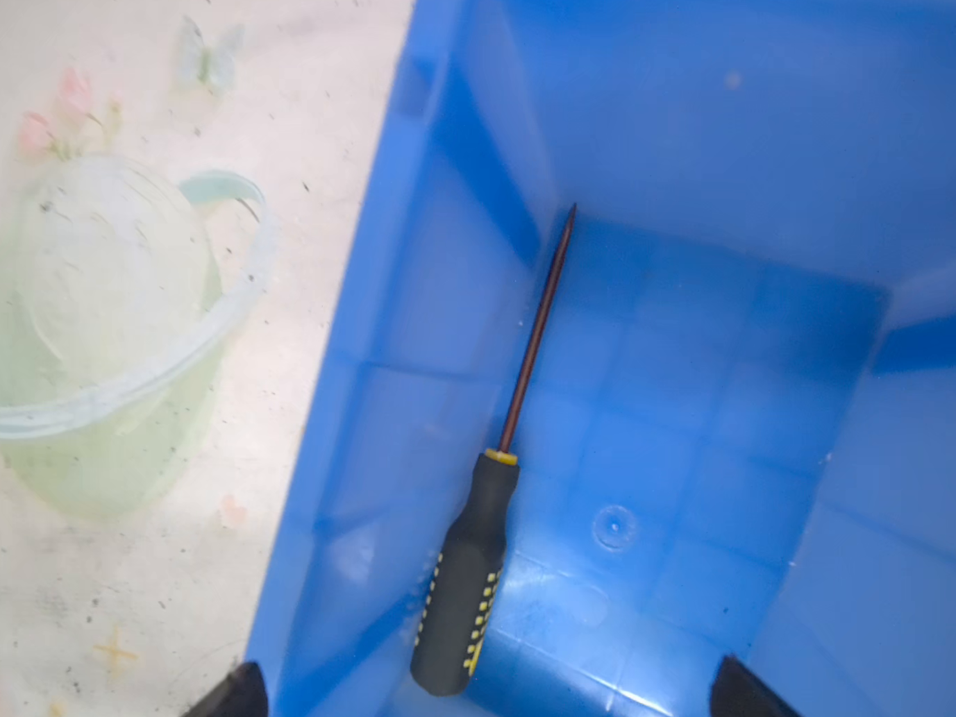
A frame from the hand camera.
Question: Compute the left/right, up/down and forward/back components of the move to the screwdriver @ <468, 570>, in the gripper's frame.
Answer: 1.0 cm left, 5.0 cm down and 7.7 cm forward.

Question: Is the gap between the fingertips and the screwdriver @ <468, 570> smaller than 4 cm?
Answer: No.

